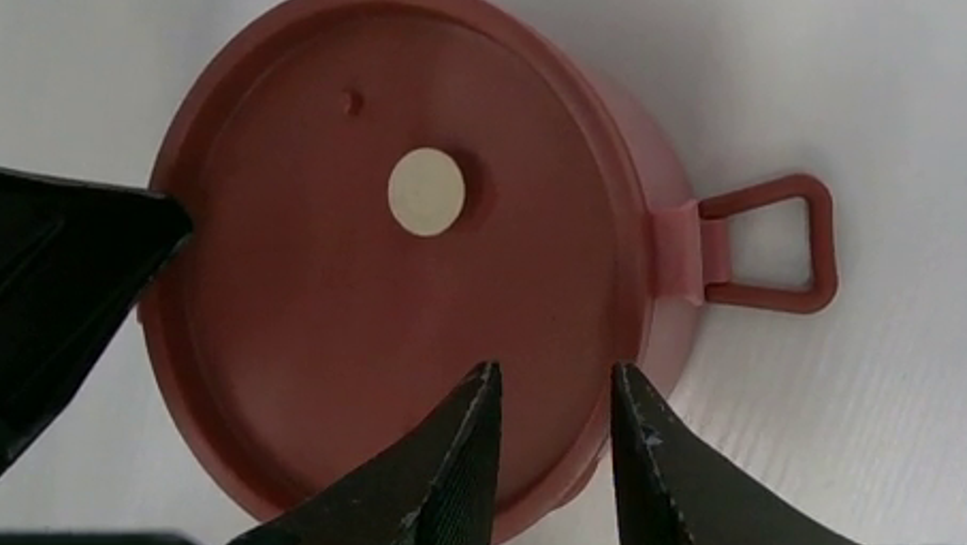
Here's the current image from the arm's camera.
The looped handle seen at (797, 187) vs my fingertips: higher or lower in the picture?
higher
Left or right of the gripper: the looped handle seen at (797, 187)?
right
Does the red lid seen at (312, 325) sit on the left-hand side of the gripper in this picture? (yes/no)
yes
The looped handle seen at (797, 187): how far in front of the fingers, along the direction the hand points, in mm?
87 mm
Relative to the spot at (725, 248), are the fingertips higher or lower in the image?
lower
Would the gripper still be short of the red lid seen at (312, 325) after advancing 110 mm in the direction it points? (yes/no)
no
